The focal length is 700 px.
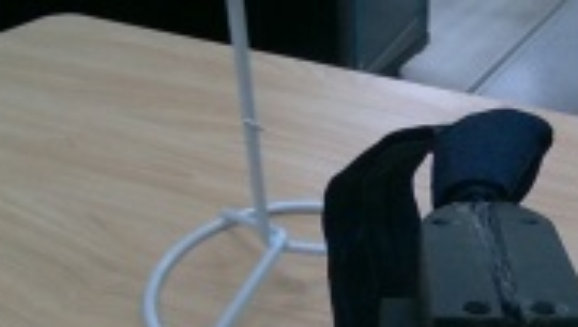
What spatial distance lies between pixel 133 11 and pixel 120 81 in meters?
1.102

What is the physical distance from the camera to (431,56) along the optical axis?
2.208 meters

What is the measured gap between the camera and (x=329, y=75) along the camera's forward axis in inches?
22.21

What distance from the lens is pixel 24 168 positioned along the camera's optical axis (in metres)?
0.466

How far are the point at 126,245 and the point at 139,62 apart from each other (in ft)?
0.828

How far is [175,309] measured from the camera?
1.112ft

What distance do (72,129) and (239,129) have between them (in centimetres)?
11.0

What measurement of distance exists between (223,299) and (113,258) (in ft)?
0.227

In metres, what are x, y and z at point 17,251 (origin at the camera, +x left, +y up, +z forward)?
(0.136, -0.047, 0.389)

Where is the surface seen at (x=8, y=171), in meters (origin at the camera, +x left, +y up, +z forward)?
(0.165, -0.007, 0.462)

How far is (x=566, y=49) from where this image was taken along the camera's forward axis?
2198 mm

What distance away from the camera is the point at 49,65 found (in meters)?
0.608

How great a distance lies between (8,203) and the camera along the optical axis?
1.413 feet

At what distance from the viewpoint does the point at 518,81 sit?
79.18 inches

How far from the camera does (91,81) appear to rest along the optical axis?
574 mm

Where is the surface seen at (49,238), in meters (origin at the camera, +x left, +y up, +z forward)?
(0.123, -0.041, 0.398)
